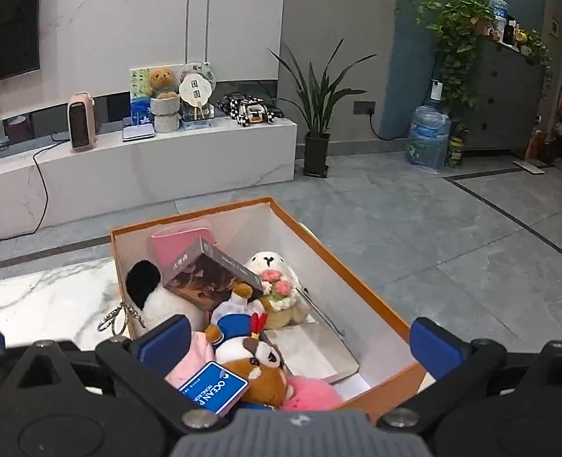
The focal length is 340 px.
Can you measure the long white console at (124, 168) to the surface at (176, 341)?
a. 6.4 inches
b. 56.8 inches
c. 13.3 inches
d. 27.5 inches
b. 56.8 inches

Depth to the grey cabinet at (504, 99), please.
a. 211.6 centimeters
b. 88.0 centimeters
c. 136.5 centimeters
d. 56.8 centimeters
a. 211.6 centimeters

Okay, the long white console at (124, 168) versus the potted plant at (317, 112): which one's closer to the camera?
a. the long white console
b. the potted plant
a. the long white console

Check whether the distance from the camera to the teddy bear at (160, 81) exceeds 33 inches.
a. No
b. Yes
b. Yes

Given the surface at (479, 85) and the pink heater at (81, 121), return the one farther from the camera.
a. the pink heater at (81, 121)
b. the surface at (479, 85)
b. the surface at (479, 85)

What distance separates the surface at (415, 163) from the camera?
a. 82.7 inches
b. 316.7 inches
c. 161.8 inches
a. 82.7 inches

